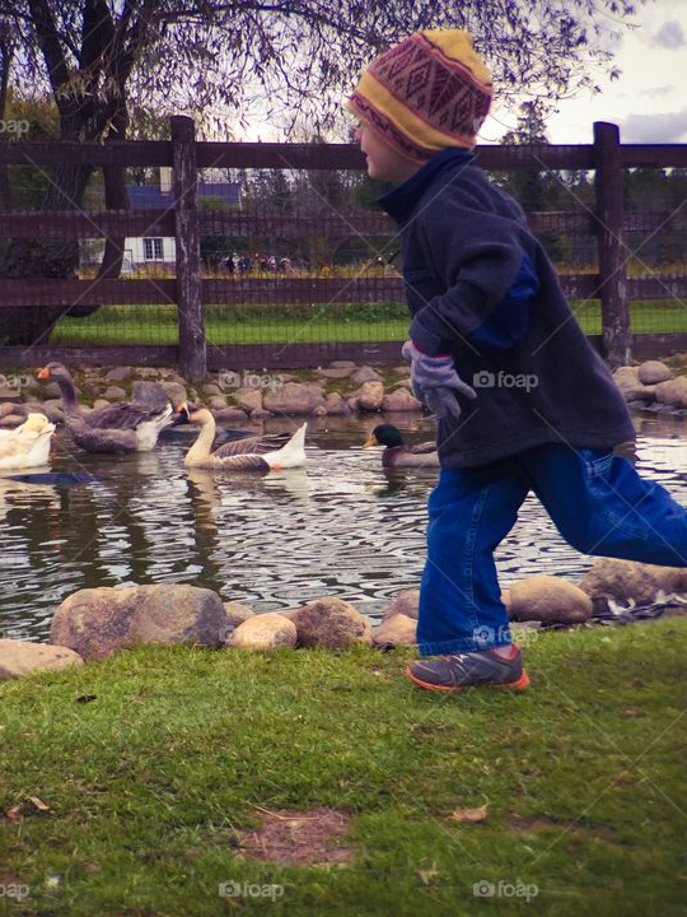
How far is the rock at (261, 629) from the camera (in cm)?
428.5
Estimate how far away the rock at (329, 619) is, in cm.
431.6
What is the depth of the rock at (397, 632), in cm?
435.9
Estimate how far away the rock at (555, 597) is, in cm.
471.5
